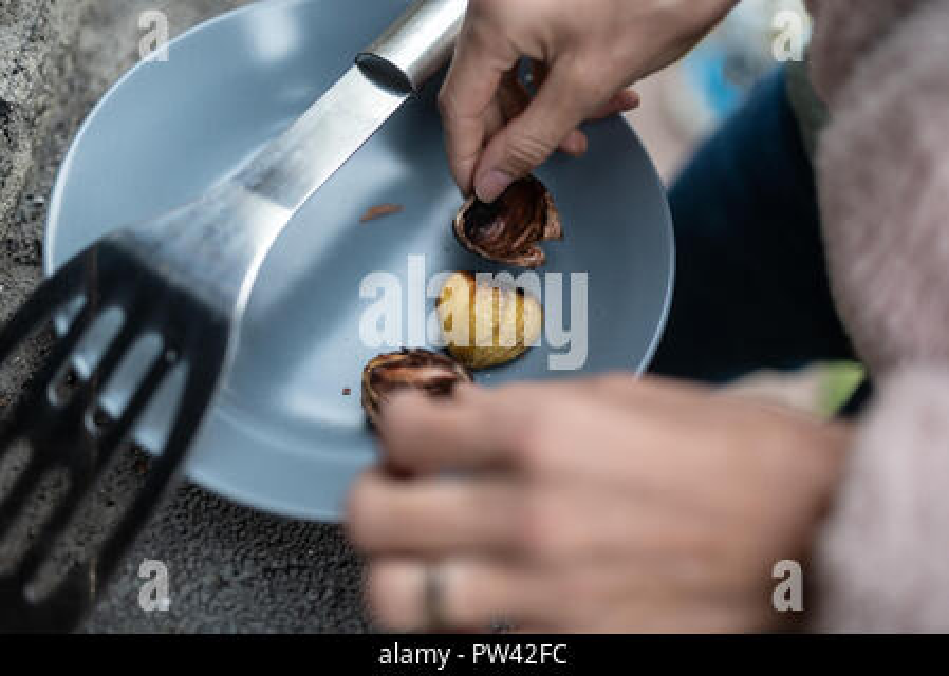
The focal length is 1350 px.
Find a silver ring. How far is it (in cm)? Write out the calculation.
Location: (434, 601)
Opposite edges: (432, 567), (436, 630)
Size in the image = √((436 - 432)² + (630 - 567)²) = 63 px
Physical size ≈ 1.7 cm
Distance = focal length · physical size / size in the image = 1350 · 1.7 / 63 = 36.4 cm
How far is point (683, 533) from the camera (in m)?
0.363
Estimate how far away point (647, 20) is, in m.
0.509
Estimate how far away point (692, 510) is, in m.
0.362
